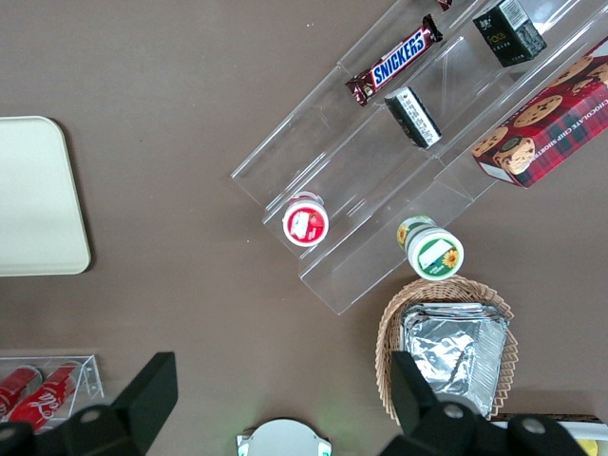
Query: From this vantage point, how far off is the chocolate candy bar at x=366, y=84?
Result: 488 millimeters
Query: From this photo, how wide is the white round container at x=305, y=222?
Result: 50 millimeters
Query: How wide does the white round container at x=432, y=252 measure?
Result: 49 millimeters
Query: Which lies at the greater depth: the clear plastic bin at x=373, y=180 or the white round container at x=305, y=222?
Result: The clear plastic bin
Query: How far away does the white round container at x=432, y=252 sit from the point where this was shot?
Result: 383 millimeters
